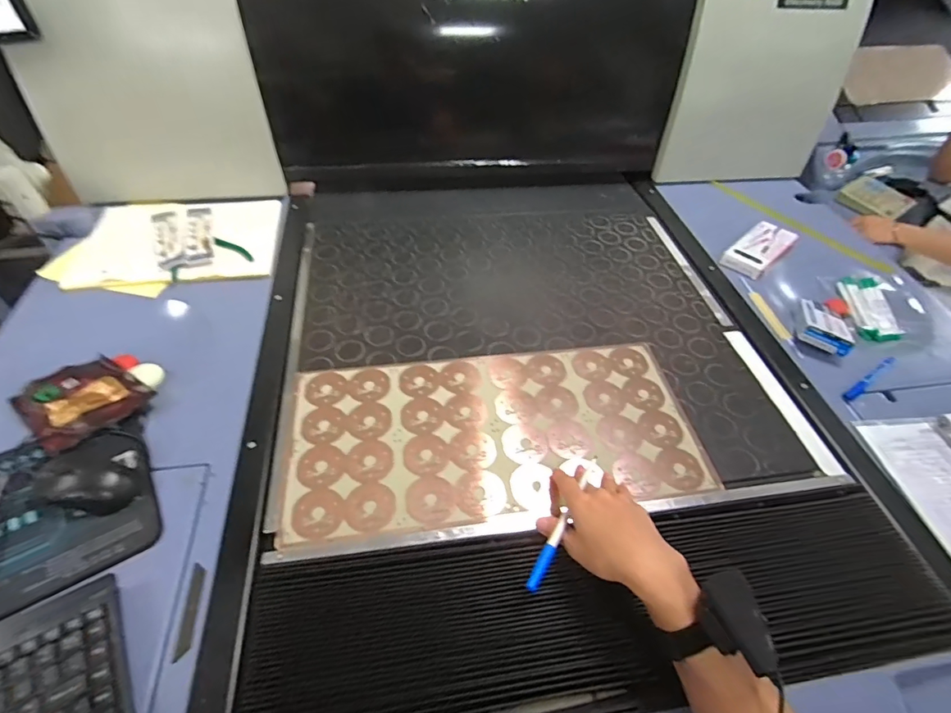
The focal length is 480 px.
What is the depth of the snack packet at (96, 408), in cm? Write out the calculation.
Edge pixels: (30, 432), (160, 366)
Physical span across the line of sight ≈ 19.0 cm
Apparent span = √((160 − 30)² + (432 − 366)²) = 146 px
Distance from the camera = focal length × physical span ÷ apparent span = 480 × 19.0 ÷ 146 = 62.5 cm
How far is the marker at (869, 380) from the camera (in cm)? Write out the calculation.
Edge pixels: (843, 401), (895, 358)
Physical span across the line of sight ≈ 10.0 cm
Apparent span = √((895 − 843)² + (401 − 358)²) = 67 px
Distance from the camera = focal length × physical span ÷ apparent span = 480 × 10.0 ÷ 67 = 71.6 cm
